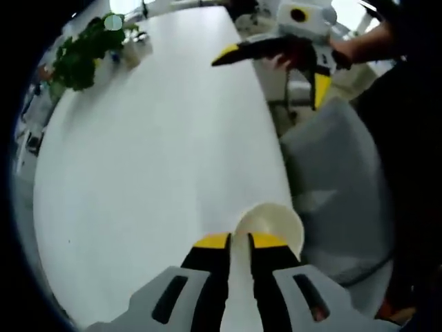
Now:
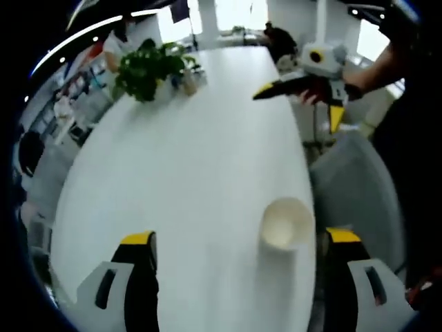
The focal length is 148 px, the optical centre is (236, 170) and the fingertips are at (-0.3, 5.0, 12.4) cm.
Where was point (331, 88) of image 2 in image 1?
[315, 52]
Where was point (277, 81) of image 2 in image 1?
[244, 43]
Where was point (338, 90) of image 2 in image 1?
[324, 56]
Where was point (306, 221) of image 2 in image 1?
[291, 225]
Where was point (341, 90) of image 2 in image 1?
[328, 57]
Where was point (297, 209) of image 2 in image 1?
[278, 213]
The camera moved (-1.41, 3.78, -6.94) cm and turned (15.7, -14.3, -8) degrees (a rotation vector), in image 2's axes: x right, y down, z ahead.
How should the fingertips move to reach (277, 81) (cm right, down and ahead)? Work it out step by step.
Same point in image 1: (244, 43)
Lens distortion: too large to triangulate
Estimated depth: about 24.2 cm
Right of the camera: about 8.1 cm
Down from the camera: about -17.2 cm
From the fingertips = (right, down, depth) - fingertips = (8.1, -17.2, 24.2) - (-0.3, 5.0, 12.4) = (8.4, -22.2, 11.8) cm
Is that point where the fingertips would close? no
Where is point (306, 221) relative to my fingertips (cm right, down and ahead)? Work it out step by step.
Same point in image 1: (291, 225)
Lens distortion: noticeable, but triangulation still works here
Corrected for the turn = (291, 225) rotated by (-15.7, 14.3, 8) degrees = (339, 305)
Disparity in y = 305 - 221 = 84 px
Pixels from centre = 305 - 170 = 135 px
Depth = (focal length * move down - pixels from centre * move ahead) / disparity = (148 * 3.78 - 135 * (-6.94)) / 84 = (559.44 - (-936.9)) / 84 = 1496.34 / 84 = 17.8 cm
Right of the camera: about 9.6 cm
Down from the camera: about 7.1 cm
From the fingertips = (right, down, depth) - fingertips = (9.6, 7.1, 17.8) - (-0.3, 5.0, 12.4) = (9.9, 2.1, 5.4) cm
Is that point where the fingertips would close? no
